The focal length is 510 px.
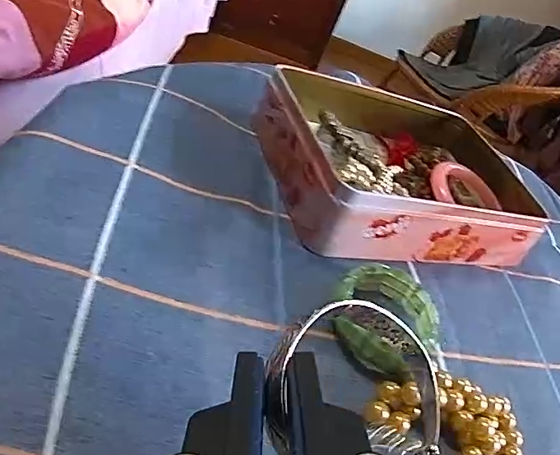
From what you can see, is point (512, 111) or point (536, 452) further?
point (512, 111)

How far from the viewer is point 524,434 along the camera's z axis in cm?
23.5

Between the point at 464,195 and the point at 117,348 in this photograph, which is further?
the point at 464,195

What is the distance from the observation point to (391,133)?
439mm

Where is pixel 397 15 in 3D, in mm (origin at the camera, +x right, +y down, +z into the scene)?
(617, -1112, 2436)

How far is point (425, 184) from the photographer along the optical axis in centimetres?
38.8

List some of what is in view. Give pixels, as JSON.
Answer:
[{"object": "silver bangle", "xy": [347, 320]}]

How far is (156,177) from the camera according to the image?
278 mm

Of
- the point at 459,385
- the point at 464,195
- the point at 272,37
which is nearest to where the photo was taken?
the point at 459,385

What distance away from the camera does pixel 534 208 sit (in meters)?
0.359

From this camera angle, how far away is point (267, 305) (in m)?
0.243

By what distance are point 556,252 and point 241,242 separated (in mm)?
301

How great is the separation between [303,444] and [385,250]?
0.223 m

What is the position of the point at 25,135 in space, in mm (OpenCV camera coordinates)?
(-143, -53, 256)

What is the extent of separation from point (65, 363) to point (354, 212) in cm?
16.7

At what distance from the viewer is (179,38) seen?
143.9 cm

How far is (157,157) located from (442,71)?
4.595 ft

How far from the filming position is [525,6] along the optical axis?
2.331 meters
